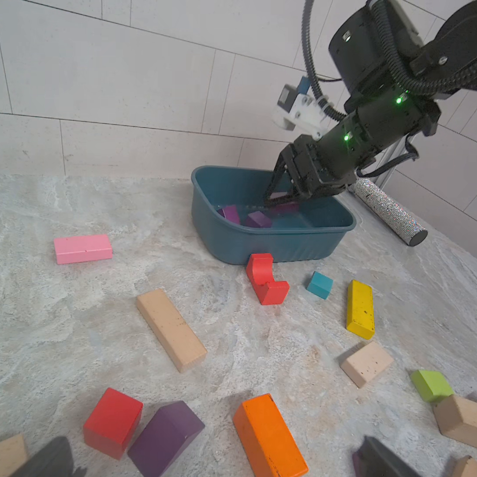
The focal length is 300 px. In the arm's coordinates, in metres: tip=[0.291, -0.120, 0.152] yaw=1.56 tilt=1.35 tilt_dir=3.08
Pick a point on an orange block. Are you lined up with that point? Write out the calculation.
Orange block: at (273, 454)
Where the gripper would land, going straight down: below the picture
Error right in the picture ≈ 0.069 m
Error up in the picture ≈ 0.046 m
Picture right, in the arm's axes = (cos(yaw), sin(yaw)) = (cos(1.56), sin(1.56)) = (0.011, 1.000)
Picture up, in the arm's axes = (-sin(yaw), cos(yaw)) = (-1.000, 0.011)
Move = error right × picture right + error up × picture up = 0.069 × (0.011, 1.000) + 0.046 × (-1.000, 0.011) = (-0.045, 0.070) m
Goal = tip + move = (0.291, -0.120) + (-0.045, 0.070) = (0.246, -0.050) m
Distance to move = √((-0.045)² + 0.070²) = 0.083 m
Lined up (within 0.02 m)? 0.083 ≥ 0.02, so no
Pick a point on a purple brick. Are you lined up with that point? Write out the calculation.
Purple brick: at (173, 426)
Where the gripper would land, going straight down: below the picture
Error right in the picture ≈ -0.007 m
Error up in the picture ≈ 0.056 m
Picture right, in the arm's axes = (cos(yaw), sin(yaw)) = (cos(1.56), sin(1.56)) = (0.011, 1.000)
Picture up, in the arm's axes = (-sin(yaw), cos(yaw)) = (-1.000, 0.011)
Move = error right × picture right + error up × picture up = -0.007 × (0.011, 1.000) + 0.056 × (-1.000, 0.011) = (-0.056, -0.006) m
Goal = tip + move = (0.291, -0.120) + (-0.056, -0.006) = (0.235, -0.126) m
Distance to move = √((-0.056)² + (-0.006)²) = 0.056 m
Lined up (within 0.02 m)? 0.056 ≥ 0.02, so no
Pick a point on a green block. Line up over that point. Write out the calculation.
Green block: at (429, 381)
Where the gripper would land, going straight down: below the picture
Error right in the picture ≈ 0.264 m
Error up in the picture ≈ 0.133 m
Picture right, in the arm's axes = (cos(yaw), sin(yaw)) = (cos(1.56), sin(1.56)) = (0.011, 1.000)
Picture up, in the arm's axes = (-sin(yaw), cos(yaw)) = (-1.000, 0.011)
Move = error right × picture right + error up × picture up = 0.264 × (0.011, 1.000) + 0.133 × (-1.000, 0.011) = (-0.130, 0.265) m
Goal = tip + move = (0.291, -0.120) + (-0.130, 0.265) = (0.161, 0.145) m
Distance to move = √((-0.130)² + 0.265²) = 0.295 m
Lined up before the move (within 0.02 m)? 0.295 ≥ 0.02, so no
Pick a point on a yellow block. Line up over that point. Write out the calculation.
Yellow block: at (359, 305)
Where the gripper would land, going straight down: below the picture
Error right in the picture ≈ 0.215 m
Error up in the picture ≈ 0.224 m
Picture right, in the arm's axes = (cos(yaw), sin(yaw)) = (cos(1.56), sin(1.56)) = (0.011, 1.000)
Picture up, in the arm's axes = (-sin(yaw), cos(yaw)) = (-1.000, 0.011)
Move = error right × picture right + error up × picture up = 0.215 × (0.011, 1.000) + 0.224 × (-1.000, 0.011) = (-0.222, 0.217) m
Goal = tip + move = (0.291, -0.120) + (-0.222, 0.217) = (0.069, 0.097) m
Distance to move = √((-0.222)² + 0.217²) = 0.310 m
Lined up before the move (within 0.02 m)? 0.310 ≥ 0.02, so no
